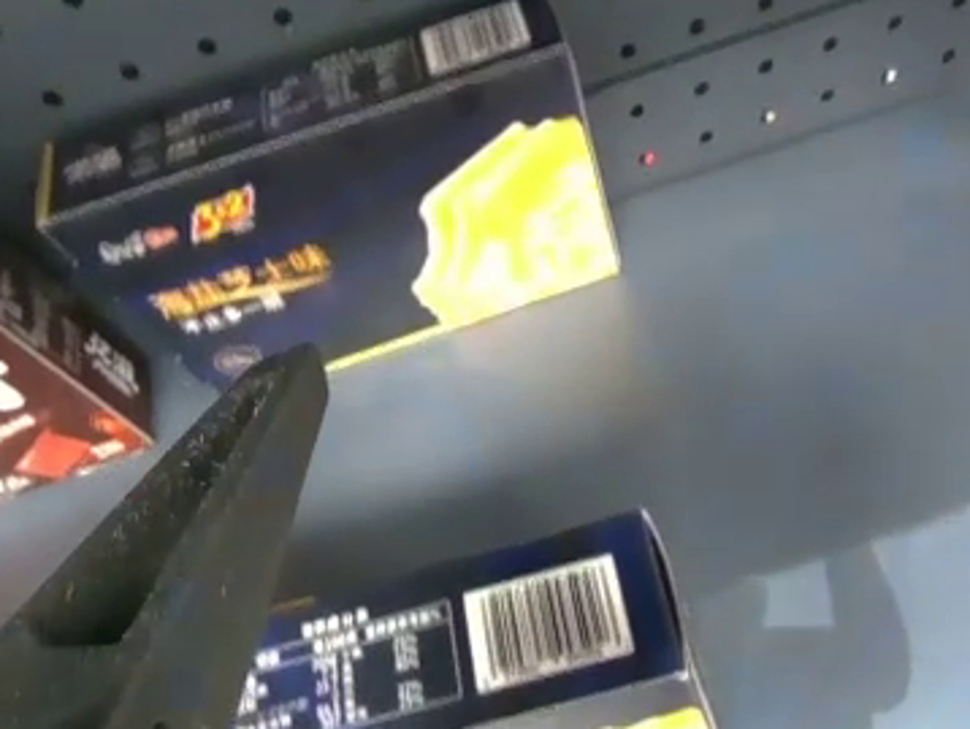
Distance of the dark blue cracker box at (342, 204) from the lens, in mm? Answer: I'd estimate 275 millimeters.
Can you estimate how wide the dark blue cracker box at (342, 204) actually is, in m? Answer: I'd say 0.105 meters.
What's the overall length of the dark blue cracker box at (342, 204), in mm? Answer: 161 millimeters.
